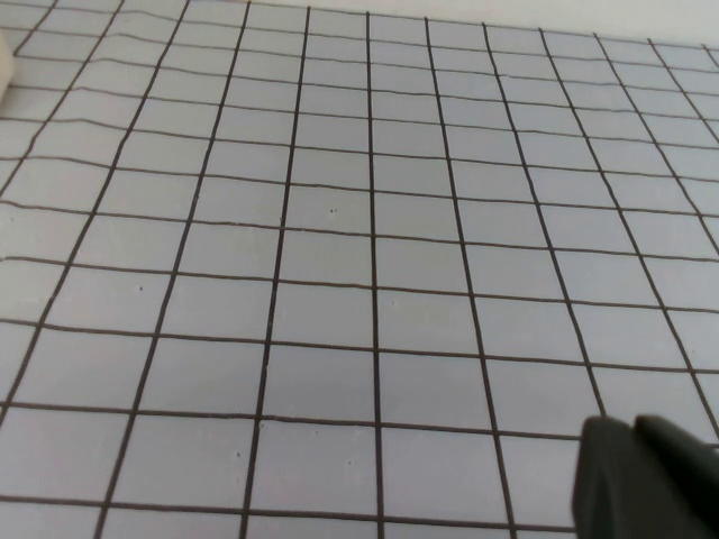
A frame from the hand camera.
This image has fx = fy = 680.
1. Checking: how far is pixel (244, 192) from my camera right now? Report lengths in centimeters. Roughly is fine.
Somewhere near 46 cm.
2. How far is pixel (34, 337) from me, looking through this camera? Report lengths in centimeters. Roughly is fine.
It's roughly 36 cm from the lens.
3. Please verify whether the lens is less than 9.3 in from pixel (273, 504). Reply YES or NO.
NO
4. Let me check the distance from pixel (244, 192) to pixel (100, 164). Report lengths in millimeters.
I get 98 mm.
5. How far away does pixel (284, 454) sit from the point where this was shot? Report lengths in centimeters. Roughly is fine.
33 cm, roughly.
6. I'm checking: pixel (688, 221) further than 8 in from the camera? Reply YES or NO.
YES
